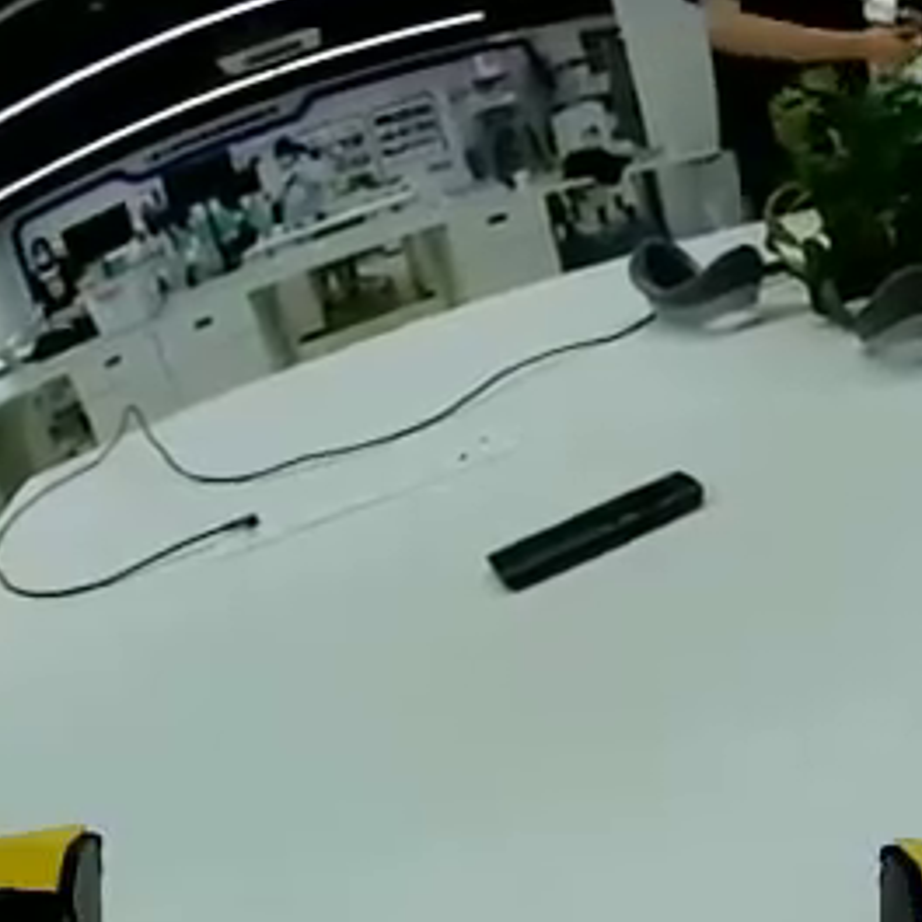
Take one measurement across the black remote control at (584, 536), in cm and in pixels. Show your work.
Actual size ≈ 14.9 cm
Endpoints: (499, 575), (700, 485)
Apparent size = √((700 − 499)² + (575 − 485)²) = 220 px
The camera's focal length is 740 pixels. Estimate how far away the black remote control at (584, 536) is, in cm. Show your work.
Distance from the camera = focal length × actual size / apparent size = 740 × 14.9 / 220 = 50.1 cm
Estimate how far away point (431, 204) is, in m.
2.814
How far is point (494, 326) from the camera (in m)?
1.025
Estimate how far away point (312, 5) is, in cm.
387.0
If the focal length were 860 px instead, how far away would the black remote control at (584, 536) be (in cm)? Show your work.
Distance from the camera = focal length × actual size / apparent size = 860 × 14.9 / 220 = 58.2 cm
